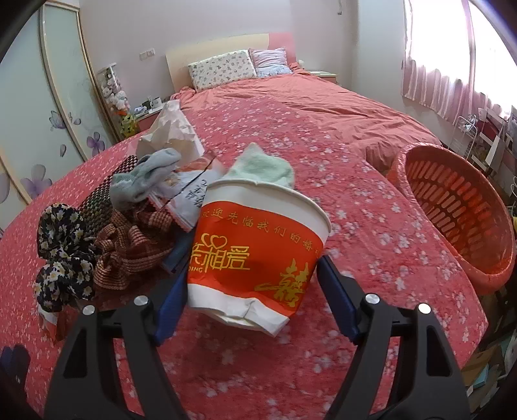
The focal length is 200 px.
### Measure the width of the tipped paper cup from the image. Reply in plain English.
Around 6.9 cm across.

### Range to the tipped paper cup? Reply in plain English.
I'd say 10.1 cm.

